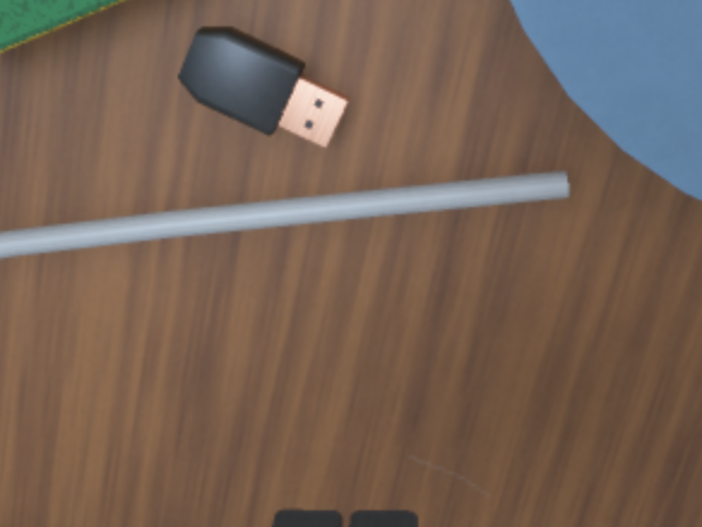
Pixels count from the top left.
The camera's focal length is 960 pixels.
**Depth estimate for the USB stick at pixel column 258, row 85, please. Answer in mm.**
209 millimeters.

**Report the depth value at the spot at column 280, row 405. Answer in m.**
0.248 meters.

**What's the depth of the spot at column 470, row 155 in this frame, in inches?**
8.7 inches.

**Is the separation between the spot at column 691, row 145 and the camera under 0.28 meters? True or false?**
True.

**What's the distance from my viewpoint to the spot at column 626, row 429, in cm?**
24.3 centimeters.

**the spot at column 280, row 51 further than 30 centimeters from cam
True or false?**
False.

